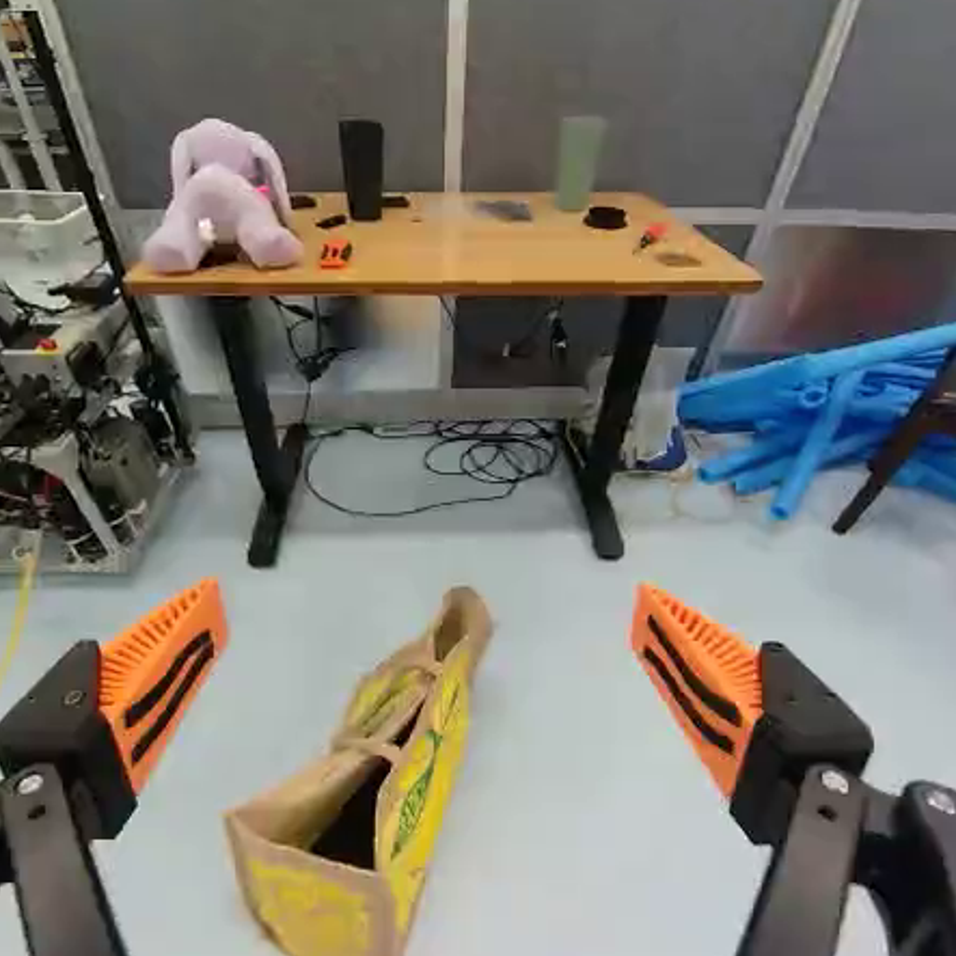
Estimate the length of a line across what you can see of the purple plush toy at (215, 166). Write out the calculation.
True size: about 20.7 cm
Edge pixels: (212, 119), (220, 244)
Size in pixels = sqrt((220 - 212)^2 + (244 - 119)^2) = 125 px
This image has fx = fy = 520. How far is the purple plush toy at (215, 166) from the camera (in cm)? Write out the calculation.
Distance = focal length * true size / size in pixels = 520 * 20.7 / 125 = 86.1 cm
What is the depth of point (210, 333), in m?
1.53
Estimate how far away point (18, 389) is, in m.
1.04
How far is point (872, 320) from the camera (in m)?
1.58
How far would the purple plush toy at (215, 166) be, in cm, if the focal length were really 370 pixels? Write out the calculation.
Distance = focal length * true size / size in pixels = 370 * 20.7 / 125 = 61.3 cm
